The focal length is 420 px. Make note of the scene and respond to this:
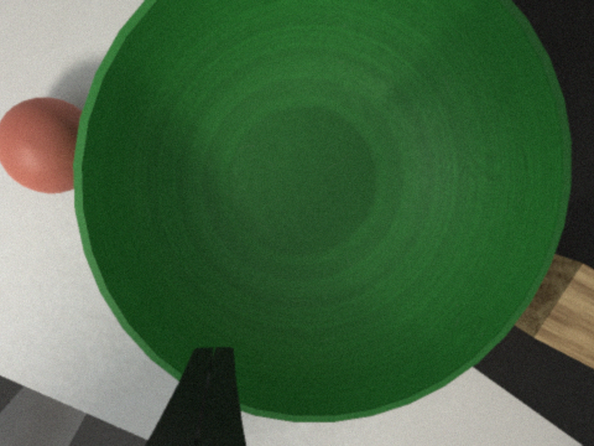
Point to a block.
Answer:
(581, 312)

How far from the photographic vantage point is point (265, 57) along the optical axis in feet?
0.640

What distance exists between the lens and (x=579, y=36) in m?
0.231

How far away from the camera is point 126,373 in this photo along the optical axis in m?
0.228

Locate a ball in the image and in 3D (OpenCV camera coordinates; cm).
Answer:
(40,144), at (-10.4, -3.2, 16.2)

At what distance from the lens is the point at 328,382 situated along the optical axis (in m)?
0.193

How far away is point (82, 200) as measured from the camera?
0.479 feet

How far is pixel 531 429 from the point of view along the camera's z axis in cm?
27.2

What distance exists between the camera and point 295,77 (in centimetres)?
20.6

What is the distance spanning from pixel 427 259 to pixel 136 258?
139 mm

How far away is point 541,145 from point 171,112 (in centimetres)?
15.4

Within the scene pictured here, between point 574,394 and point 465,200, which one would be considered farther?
point 574,394

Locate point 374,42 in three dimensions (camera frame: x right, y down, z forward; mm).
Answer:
(34, -81, 194)

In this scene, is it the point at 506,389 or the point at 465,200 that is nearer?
the point at 465,200

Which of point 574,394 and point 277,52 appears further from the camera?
point 574,394

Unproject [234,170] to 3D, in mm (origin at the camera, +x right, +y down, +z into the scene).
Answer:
(-32, -27, 212)

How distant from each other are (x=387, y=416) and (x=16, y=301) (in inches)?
8.64

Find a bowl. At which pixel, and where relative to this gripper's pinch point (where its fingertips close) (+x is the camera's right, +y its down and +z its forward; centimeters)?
[323, 191], offset (3.5, -5.1, 11.0)

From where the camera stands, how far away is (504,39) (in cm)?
16.8

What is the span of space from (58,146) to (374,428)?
228mm
